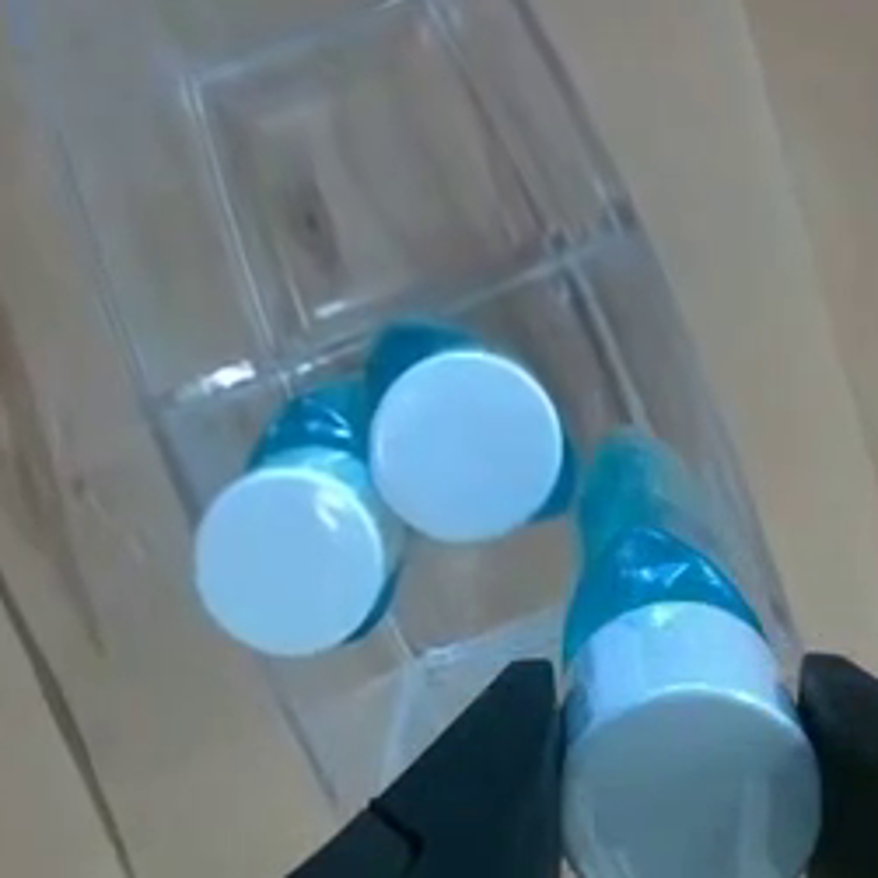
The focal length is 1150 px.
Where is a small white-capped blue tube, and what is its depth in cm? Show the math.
Pixel: (473, 470)
Endpoints: (373, 436), (562, 423)
Apparent span = √((562 - 373)² + (436 - 423)²) = 189 px
True span ≈ 2.2 cm
Depth = focal length × true span / apparent span = 1150 × 2.2 / 189 = 13.4 cm
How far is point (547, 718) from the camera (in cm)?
9.1
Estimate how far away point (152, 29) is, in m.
0.209
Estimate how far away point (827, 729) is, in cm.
9.1
